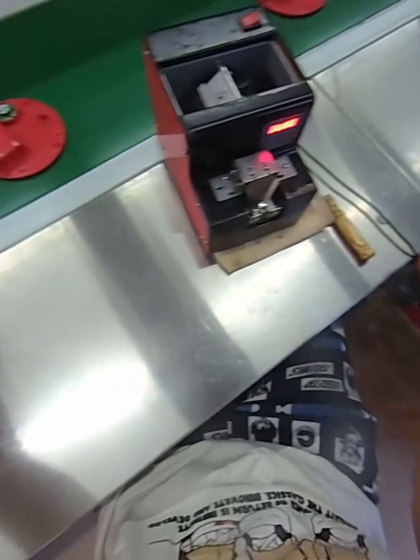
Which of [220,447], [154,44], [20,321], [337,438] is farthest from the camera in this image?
[20,321]

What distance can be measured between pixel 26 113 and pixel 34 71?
0.130 meters

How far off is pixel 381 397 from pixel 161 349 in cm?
56.2

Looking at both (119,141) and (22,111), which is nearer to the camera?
(22,111)

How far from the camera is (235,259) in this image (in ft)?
1.270

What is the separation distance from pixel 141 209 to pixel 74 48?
1.016ft

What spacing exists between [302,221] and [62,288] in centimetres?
44.7

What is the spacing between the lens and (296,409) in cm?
50.6

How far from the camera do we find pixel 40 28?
0.501 m

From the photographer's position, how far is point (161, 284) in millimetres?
792

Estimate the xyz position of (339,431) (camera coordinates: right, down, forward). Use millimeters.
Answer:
(197, 228, 480)

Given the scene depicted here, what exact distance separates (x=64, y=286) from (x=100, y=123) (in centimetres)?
30.4

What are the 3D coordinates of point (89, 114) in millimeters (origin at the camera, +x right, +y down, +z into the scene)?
(-211, -291, 579)

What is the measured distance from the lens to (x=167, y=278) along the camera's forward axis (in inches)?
31.17

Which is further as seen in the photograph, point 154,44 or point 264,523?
point 264,523

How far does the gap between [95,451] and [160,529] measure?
31.5cm

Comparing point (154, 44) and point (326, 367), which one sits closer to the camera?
point (154, 44)

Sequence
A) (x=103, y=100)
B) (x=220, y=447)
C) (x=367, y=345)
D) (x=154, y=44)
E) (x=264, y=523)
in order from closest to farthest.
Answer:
(x=154, y=44), (x=264, y=523), (x=220, y=447), (x=103, y=100), (x=367, y=345)

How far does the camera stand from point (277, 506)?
1.166 feet

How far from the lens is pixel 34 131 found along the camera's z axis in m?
0.435

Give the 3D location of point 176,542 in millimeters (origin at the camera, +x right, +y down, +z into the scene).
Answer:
(-34, 274, 334)

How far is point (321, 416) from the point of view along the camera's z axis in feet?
1.623

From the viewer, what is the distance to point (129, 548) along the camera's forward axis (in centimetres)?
31.7
